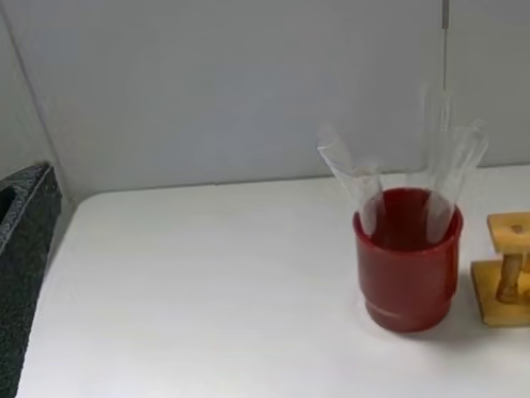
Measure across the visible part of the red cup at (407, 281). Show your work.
Real span ≈ 11.4 cm
Edge pixels: (407, 187), (407, 332)
Apparent span = 332 − 187 = 145 px
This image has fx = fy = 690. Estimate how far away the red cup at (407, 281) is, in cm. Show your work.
Distance from the camera = focal length × real span / apparent span = 690 × 11.4 / 145 = 54.2 cm
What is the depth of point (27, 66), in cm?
68.6
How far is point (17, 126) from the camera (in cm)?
73.5
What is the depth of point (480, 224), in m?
0.65
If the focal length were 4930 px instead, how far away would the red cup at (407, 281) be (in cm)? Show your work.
Distance from the camera = focal length × real span / apparent span = 4930 × 11.4 / 145 = 387.6 cm
